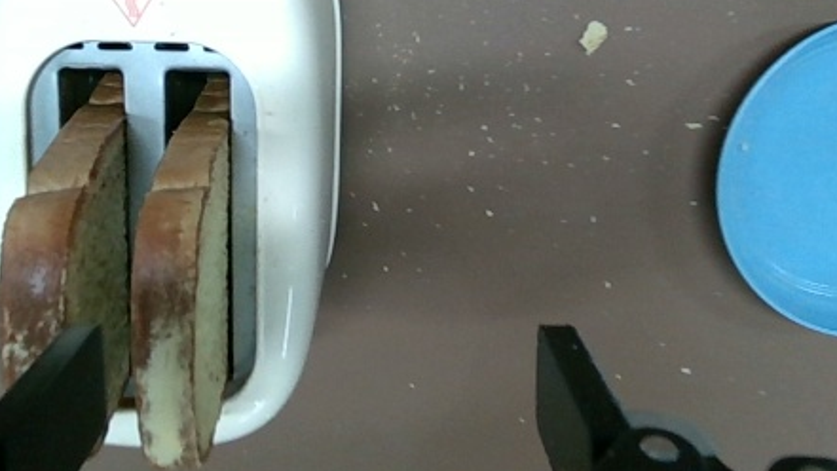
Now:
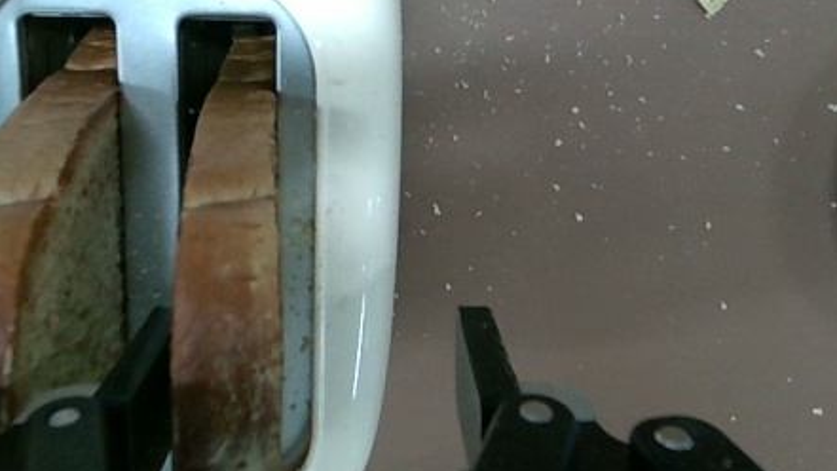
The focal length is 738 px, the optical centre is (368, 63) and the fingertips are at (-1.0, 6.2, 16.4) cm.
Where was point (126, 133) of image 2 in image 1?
[130, 147]
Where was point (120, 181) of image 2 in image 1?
[126, 179]
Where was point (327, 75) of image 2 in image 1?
[262, 108]
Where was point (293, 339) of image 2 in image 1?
[240, 285]
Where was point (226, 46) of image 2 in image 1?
[202, 84]
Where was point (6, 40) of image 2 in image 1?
[51, 85]
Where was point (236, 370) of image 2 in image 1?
[167, 281]
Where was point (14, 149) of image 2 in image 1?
[61, 157]
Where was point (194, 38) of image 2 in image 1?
[180, 80]
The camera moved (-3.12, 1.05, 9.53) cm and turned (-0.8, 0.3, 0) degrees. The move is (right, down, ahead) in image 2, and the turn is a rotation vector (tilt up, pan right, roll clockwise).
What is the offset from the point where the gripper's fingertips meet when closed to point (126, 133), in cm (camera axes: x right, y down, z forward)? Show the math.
In image 1: (130, 147)
Lens distortion: small
With the camera's turn undone = (130, 147) rotated by (0.8, -0.3, 0) degrees = (126, 137)
Shift in y = 137 - 133 = 4 px, too small to triangulate
Depth by eye: about 19.4 cm
Right of the camera = (x - centre x) * depth / focal length = (126 - 368) * 19.4 / 738 = -6.4 cm
Down from the camera = (y - centre y) * depth / focal length = (133 - 63) * 19.4 / 738 = 1.8 cm
Offset = (right, down, depth) - fingertips = (-6.4, 1.8, 19.4) - (-1.0, 6.2, 16.4) = (-5.4, -4.4, 3.0) cm
Would the fingertips close on that exact spot? no
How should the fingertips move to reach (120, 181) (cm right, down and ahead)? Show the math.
In image 1: (126, 179)
Lens distortion: small
With the camera's turn undone = (126, 179) rotated by (0.8, -0.3, 0) degrees = (122, 169)
Shift in y = 169 - 181 = -12 px
Pixels from centre = 169 - 63 = 106 px
Depth = (focal length * move down - pixels from centre * move ahead) / shift = (738 * 1.05 - 106 * 9.53) / (-12) = (774.9 - 1010.18) / (-12) = -235.28 / (-12) = 19.6 cm
Right of the camera = (x - centre x) * depth / focal length = (120 - 368) * 19.6 / 738 = -6.6 cm
Down from the camera = (y - centre y) * depth / focal length = (181 - 63) * 19.6 / 738 = 3.1 cm
Offset = (right, down, depth) - fingertips = (-6.6, 3.1, 19.6) - (-1.0, 6.2, 16.4) = (-5.6, -3.1, 3.2) cm
Would the fingertips close on that exact spot? no
